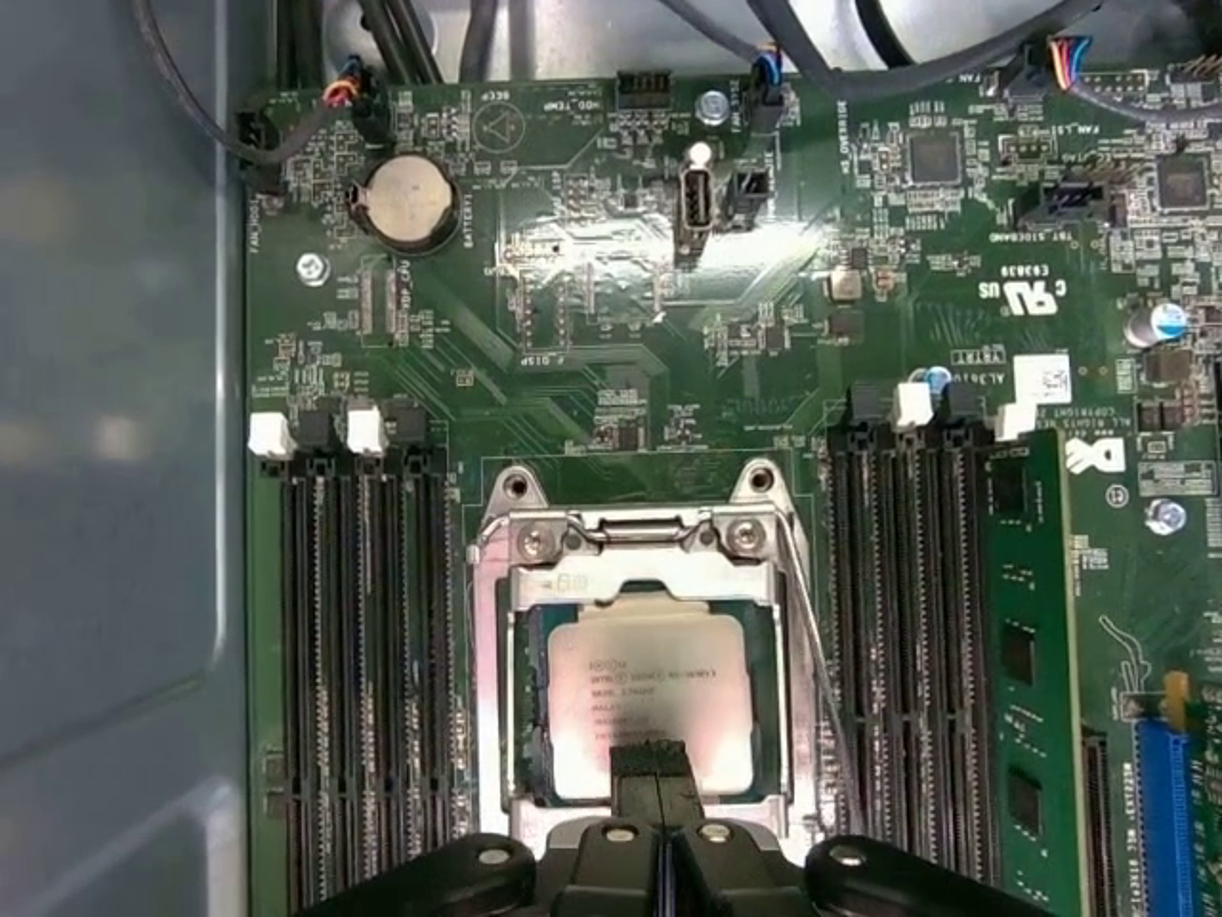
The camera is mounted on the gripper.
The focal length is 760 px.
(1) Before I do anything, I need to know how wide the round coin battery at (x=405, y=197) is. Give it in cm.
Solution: About 2.3 centimeters
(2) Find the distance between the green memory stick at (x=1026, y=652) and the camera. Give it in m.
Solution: About 0.151 meters
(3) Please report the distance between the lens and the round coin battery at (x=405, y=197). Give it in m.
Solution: About 0.171 meters
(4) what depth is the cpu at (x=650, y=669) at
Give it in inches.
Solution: About 6.4 inches
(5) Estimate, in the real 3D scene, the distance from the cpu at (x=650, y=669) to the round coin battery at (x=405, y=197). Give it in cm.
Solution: About 11.9 centimeters
